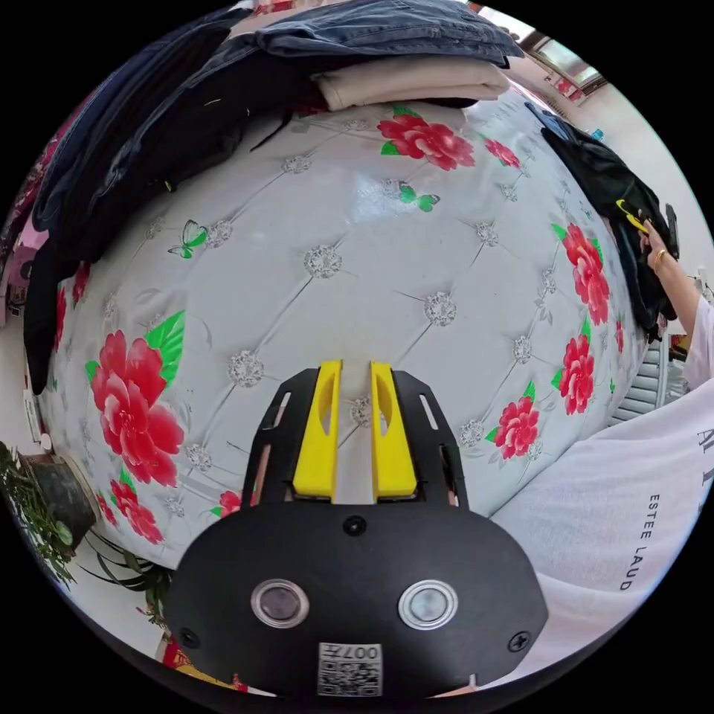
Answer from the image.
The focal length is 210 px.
How far apart are pixel (432, 530) and pixel (346, 227) in real space, point to point?
[a] 55 cm
[b] 23 cm
[c] 36 cm
Answer: [b] 23 cm
Pixel (320, 291) or pixel (432, 530): which one is nearer the camera?
[a] pixel (320, 291)
[b] pixel (432, 530)
Answer: [b] pixel (432, 530)
For the log: distance between pixel (375, 262) and pixel (439, 361)?
[a] 56 cm
[b] 124 cm
[c] 26 cm
[d] 12 cm
Answer: [d] 12 cm
Q: distance between pixel (544, 362) and pixel (320, 291)?
[a] 14 cm
[b] 61 cm
[c] 30 cm
[d] 7 cm
Answer: [c] 30 cm
How far is pixel (375, 262) from where the picture was taken?
[a] 63 cm
[b] 35 cm
[c] 19 cm
Answer: [c] 19 cm
Pixel (544, 362): less than 50 cm from camera?
[a] Yes
[b] No
Answer: [a] Yes
Tell me the distance between the camera and pixel (414, 236).
[a] 19 cm
[b] 6 cm
[c] 11 cm
Answer: [a] 19 cm
